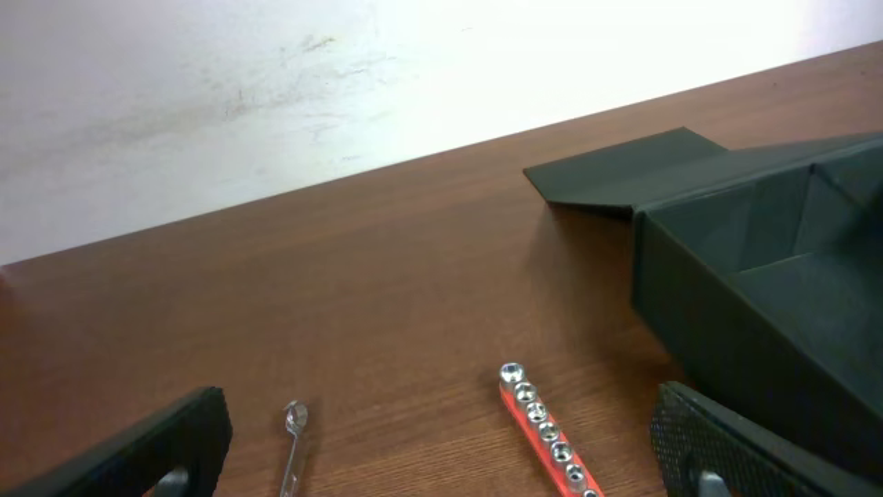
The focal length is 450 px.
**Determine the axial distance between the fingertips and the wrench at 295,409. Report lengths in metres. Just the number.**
0.150

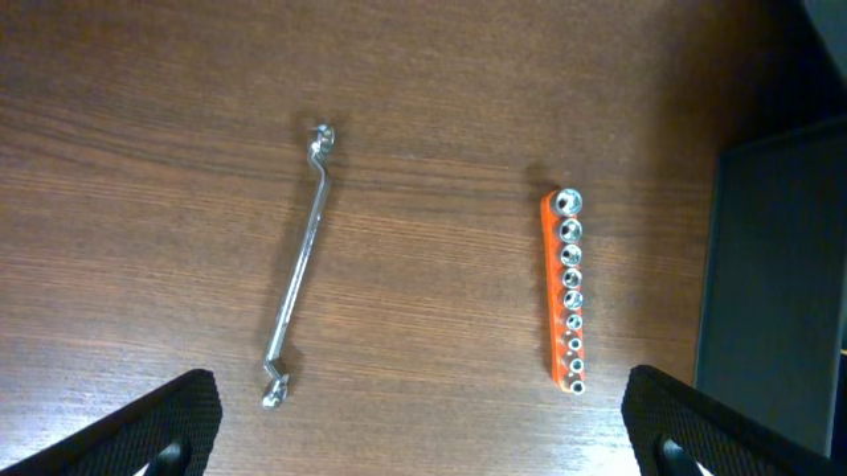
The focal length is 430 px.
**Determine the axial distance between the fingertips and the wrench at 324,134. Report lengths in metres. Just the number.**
0.178

